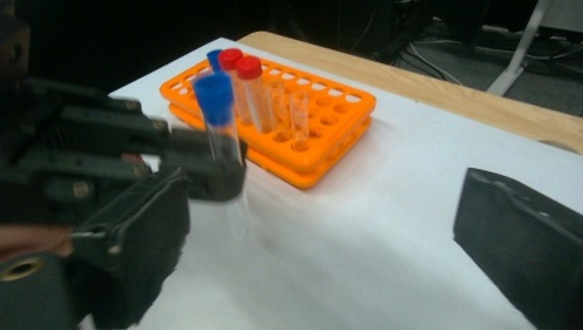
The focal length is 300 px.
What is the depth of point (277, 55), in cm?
54.3
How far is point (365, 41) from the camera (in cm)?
150.5
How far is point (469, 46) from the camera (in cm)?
141.7
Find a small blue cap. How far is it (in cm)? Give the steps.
Pixel: (213, 90)
Endpoints: (208, 74), (225, 123)
Apparent size = √((225 − 208)² + (123 − 74)²) = 52 px
Physical size ≈ 2.1 cm
Distance from the camera = focal length × physical size / apparent size = 300 × 2.1 / 52 = 12.1 cm
